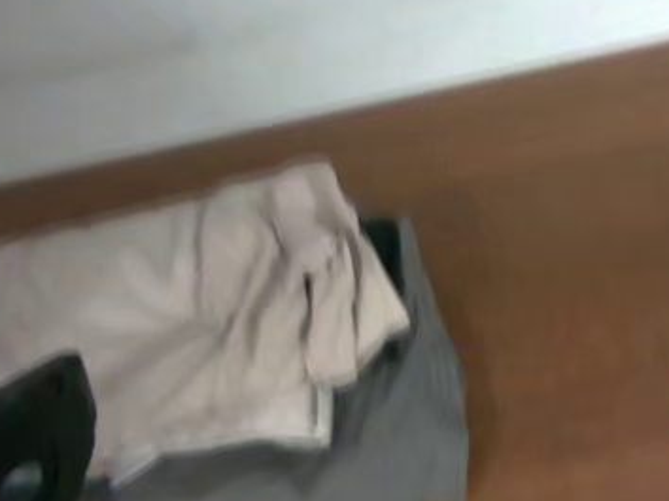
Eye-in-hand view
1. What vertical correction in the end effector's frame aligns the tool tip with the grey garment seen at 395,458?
down: 10.0 inches
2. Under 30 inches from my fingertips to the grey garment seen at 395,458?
yep
